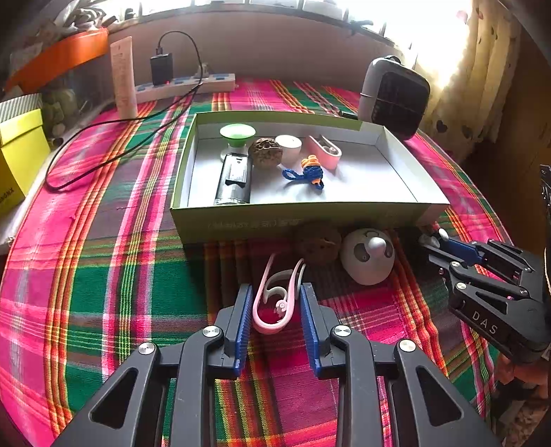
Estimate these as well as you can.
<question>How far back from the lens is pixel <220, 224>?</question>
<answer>~13.1 centimeters</answer>
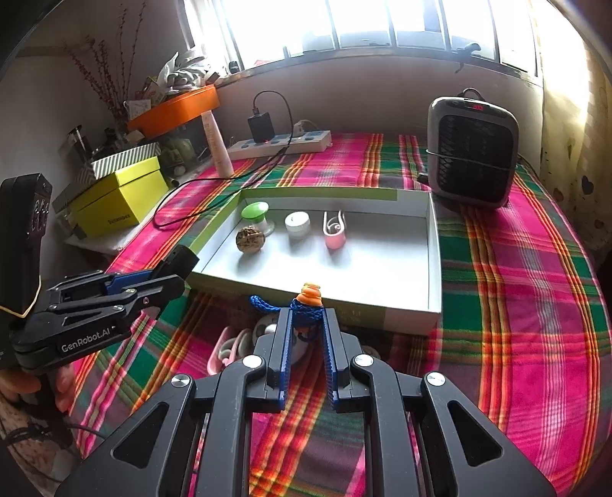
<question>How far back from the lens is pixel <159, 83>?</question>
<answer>~39.2 centimeters</answer>
